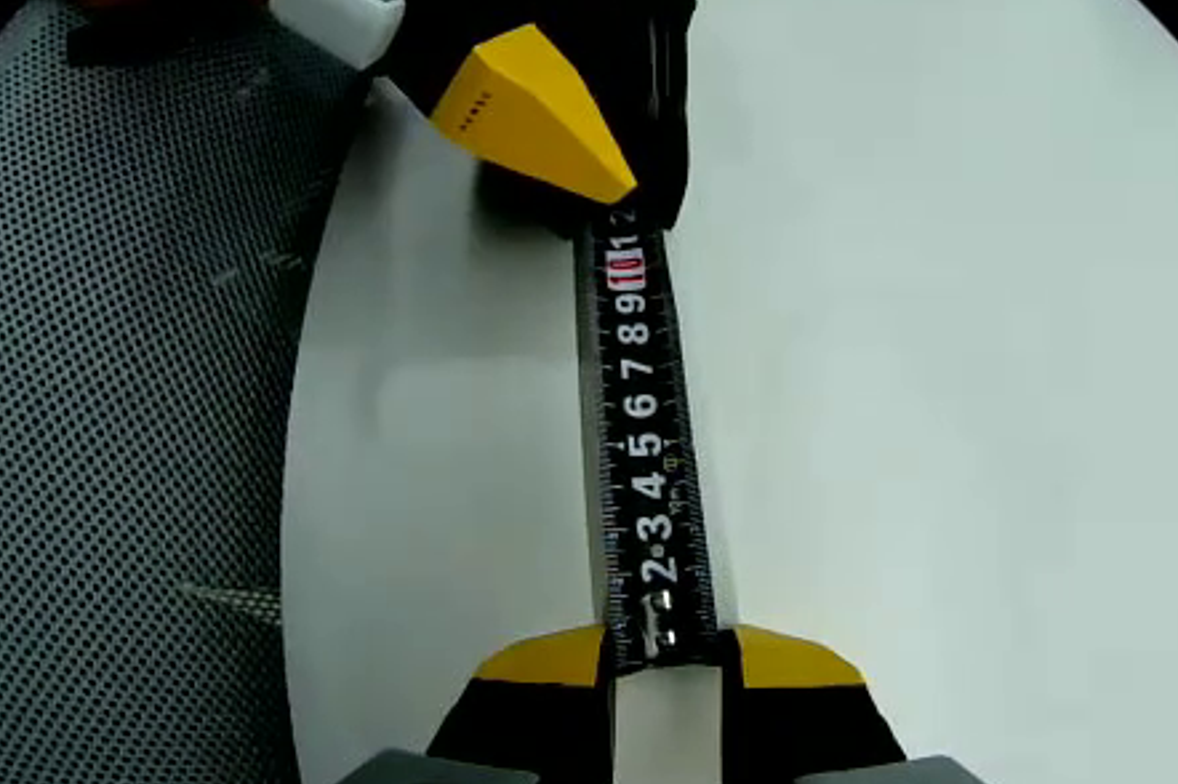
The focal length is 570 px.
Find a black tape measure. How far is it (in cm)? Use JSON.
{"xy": [659, 604], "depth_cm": 10.8}
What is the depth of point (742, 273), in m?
0.162
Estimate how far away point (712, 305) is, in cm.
15.8
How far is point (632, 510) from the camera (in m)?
0.117
